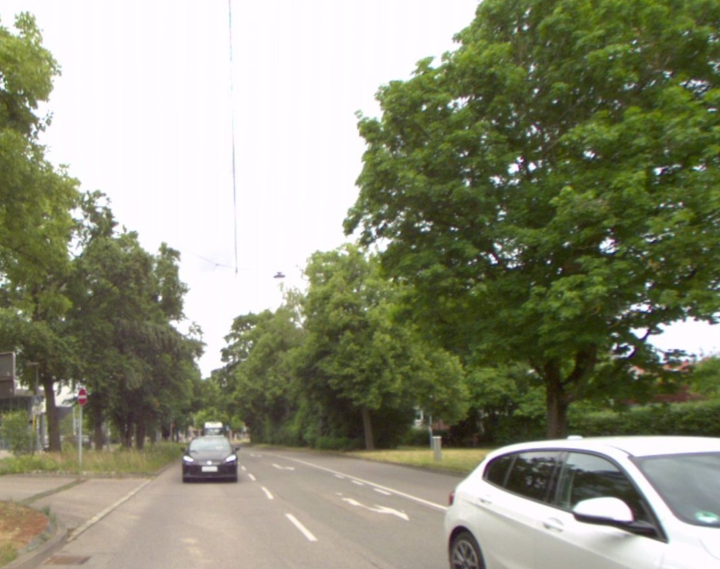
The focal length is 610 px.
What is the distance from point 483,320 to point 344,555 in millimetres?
15511

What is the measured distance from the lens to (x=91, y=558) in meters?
6.99

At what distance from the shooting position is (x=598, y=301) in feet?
55.8

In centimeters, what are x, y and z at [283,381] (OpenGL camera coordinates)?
(-681, -840, -5657)

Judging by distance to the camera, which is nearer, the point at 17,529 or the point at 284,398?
the point at 17,529

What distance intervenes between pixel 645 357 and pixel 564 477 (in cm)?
1496

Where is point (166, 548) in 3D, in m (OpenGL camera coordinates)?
(-2.64, -3.67, -7.95)

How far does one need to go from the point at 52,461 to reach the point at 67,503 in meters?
6.75

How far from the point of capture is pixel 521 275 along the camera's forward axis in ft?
68.7

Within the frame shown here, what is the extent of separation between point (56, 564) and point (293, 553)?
3250mm

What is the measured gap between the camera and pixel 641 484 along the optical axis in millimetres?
4461

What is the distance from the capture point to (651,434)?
1562 inches

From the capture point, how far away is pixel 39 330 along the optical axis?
1886 cm

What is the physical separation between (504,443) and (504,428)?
1134 mm

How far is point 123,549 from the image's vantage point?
782 cm

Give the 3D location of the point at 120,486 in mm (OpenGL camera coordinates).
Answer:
(-7143, -5917, -17157)

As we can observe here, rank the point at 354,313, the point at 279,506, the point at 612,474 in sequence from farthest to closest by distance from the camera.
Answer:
the point at 354,313
the point at 279,506
the point at 612,474

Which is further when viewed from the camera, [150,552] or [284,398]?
[284,398]

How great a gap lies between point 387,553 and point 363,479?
1311 centimetres

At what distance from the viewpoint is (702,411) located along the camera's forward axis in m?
38.1

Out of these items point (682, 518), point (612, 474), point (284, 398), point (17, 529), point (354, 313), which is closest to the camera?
point (612, 474)

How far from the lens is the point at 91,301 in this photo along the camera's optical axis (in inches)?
915
